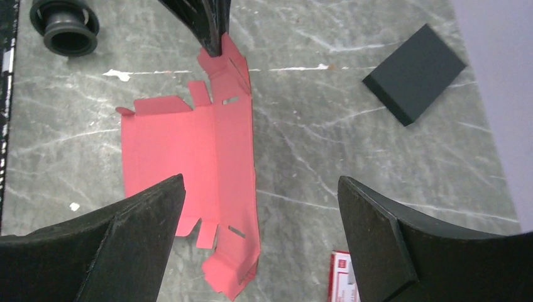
What lateral offset do the fingertips have to make up to be aligned with the small red-and-white carton at <343, 286>?
9.7 centimeters to the right
how far r the fingers from the black box at <415, 73>
38.9 centimeters
